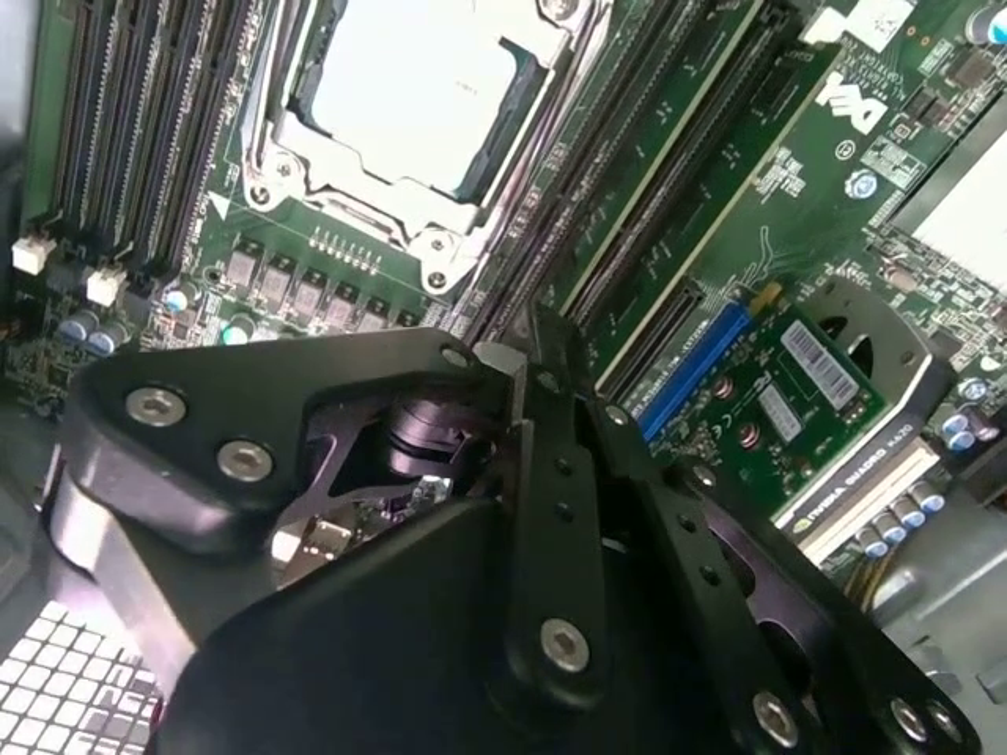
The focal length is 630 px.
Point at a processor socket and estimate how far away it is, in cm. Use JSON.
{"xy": [417, 106], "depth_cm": 15.9}
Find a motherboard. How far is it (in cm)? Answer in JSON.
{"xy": [680, 172], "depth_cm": 17.1}
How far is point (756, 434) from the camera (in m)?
0.161
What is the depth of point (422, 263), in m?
0.189
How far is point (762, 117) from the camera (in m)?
0.147
